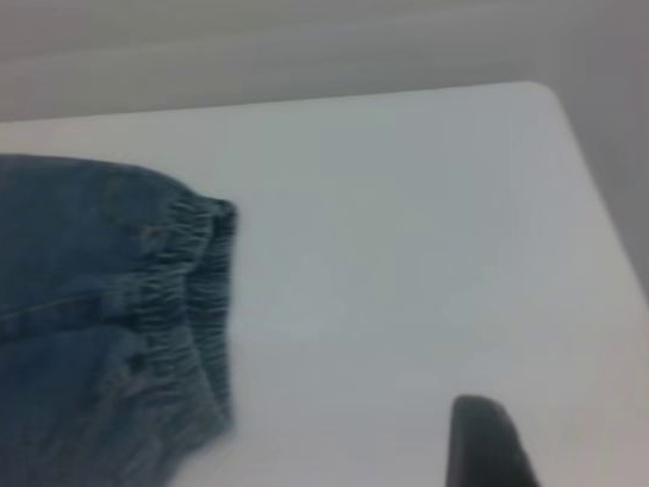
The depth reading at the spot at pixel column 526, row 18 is 79.7 centimetres.
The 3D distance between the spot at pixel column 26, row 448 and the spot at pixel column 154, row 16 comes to 45.6 centimetres.
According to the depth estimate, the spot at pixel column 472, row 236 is 61.8 centimetres from the camera.
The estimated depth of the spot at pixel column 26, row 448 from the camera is 50.8 centimetres.
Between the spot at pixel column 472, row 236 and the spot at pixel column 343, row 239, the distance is 10.9 centimetres.
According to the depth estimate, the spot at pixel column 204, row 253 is 61.8 centimetres from the camera.
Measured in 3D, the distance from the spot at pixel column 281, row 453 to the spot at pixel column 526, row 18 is 54.8 centimetres.
